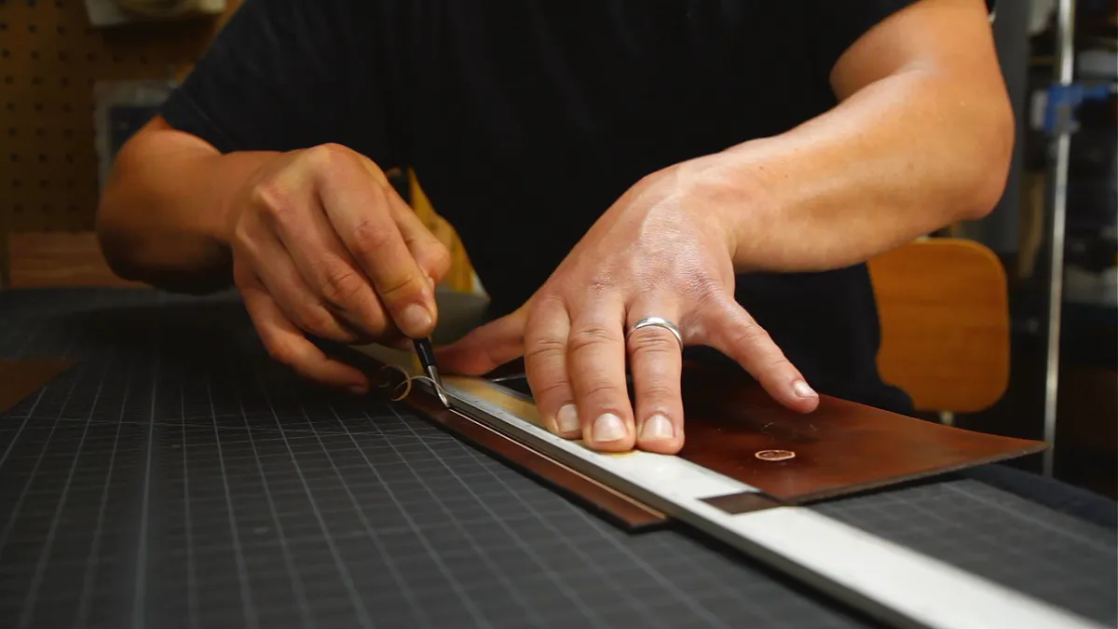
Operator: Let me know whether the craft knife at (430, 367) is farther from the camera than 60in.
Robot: no
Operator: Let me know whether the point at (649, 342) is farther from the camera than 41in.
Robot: no
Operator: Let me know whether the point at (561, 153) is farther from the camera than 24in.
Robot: yes
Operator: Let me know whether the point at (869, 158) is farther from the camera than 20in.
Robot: yes
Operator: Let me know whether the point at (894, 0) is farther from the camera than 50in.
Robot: no
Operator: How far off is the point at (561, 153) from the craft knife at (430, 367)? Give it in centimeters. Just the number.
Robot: 33.4
